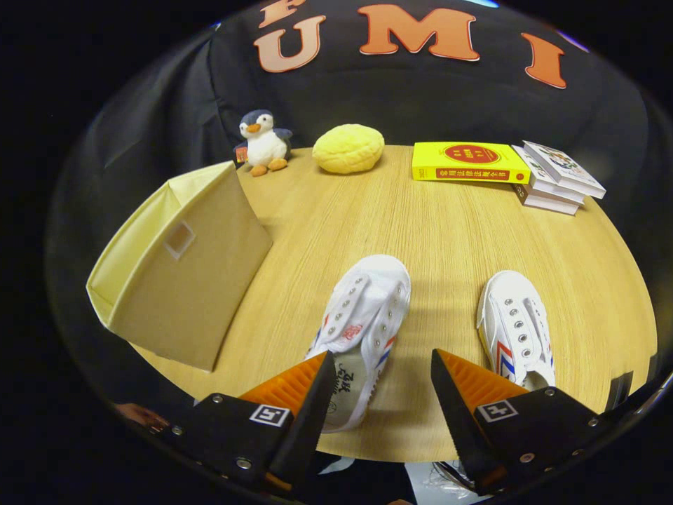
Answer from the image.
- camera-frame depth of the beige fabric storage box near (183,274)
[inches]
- Approx. 8.2 inches.
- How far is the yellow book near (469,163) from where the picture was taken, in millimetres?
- Approx. 384 millimetres.
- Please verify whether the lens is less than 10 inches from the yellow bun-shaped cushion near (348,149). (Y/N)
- N.
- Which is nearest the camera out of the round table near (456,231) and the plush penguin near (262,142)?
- The round table.
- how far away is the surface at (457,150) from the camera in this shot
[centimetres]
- Approx. 43.5 centimetres.
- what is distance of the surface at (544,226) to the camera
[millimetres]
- Approx. 301 millimetres.
